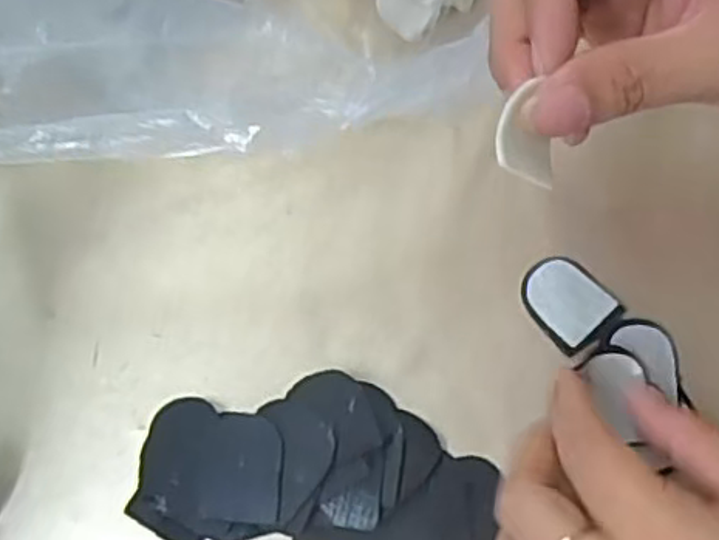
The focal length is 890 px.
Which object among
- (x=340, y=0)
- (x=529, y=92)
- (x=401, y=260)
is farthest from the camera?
(x=340, y=0)

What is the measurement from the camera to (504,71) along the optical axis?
0.25m

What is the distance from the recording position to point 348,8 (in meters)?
0.37

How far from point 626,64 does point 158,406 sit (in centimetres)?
19.6

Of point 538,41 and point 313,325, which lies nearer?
point 538,41

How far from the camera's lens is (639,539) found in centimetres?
22.4

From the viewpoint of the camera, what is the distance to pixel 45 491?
310mm

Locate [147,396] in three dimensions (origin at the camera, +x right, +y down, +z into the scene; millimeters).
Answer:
(-75, 45, 319)

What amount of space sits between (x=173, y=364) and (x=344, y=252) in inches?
2.93

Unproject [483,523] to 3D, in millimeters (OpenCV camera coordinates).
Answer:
(42, 85, 296)

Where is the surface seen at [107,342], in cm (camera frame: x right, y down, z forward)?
(-9.1, 2.6, 32.7)

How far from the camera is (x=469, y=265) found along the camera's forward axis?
332 mm

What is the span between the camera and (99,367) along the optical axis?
0.32m

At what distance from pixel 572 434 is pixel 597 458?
0.01 metres

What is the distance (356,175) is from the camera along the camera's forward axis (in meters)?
0.34

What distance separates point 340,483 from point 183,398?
6.7 cm

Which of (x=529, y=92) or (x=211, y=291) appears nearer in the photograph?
(x=529, y=92)

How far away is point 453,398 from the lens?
31.5 centimetres

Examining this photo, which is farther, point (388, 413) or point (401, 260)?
point (401, 260)

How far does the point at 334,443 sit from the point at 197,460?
0.157 feet

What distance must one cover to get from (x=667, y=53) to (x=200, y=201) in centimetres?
18.5

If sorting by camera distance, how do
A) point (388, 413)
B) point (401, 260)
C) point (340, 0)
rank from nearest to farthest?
1. point (388, 413)
2. point (401, 260)
3. point (340, 0)

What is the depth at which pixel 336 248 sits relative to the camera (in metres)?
0.34
